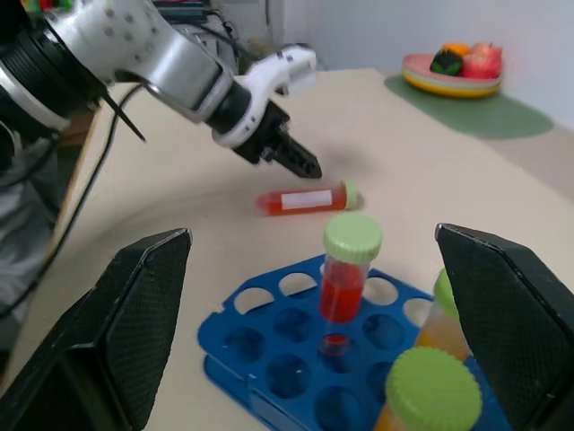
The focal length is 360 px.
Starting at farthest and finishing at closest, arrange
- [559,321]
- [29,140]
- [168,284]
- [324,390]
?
[29,140] > [324,390] > [168,284] > [559,321]

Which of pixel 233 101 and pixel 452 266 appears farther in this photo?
pixel 233 101

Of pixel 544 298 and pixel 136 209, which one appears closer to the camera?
pixel 544 298

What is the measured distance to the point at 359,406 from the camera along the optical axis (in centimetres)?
18.9

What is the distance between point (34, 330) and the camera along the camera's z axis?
27.3cm

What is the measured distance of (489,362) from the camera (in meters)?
0.076

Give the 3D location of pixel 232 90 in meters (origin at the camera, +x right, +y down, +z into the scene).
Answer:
(-0.043, -0.108, 0.307)

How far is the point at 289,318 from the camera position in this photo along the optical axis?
23.2 cm

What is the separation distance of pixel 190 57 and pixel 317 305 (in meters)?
0.211

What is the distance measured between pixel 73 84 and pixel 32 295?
0.590ft

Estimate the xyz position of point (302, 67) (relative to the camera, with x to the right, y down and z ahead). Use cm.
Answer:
(1.9, -14.3, 34.4)

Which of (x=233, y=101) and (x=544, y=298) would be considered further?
(x=233, y=101)

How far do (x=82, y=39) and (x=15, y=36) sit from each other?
0.172 feet

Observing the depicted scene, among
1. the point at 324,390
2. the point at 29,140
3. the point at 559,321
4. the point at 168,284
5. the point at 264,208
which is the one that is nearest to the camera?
the point at 559,321

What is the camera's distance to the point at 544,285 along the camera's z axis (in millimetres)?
65

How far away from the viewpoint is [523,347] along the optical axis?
2.60 inches

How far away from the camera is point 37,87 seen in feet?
0.806

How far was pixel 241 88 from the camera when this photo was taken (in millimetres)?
314

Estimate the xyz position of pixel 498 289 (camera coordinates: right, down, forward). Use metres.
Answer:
(0.045, 0.016, 0.074)

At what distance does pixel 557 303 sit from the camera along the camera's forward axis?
0.201ft

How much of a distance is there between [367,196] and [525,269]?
0.356 m

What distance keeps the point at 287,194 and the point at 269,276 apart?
0.456 feet

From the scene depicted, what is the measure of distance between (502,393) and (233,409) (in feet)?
0.664
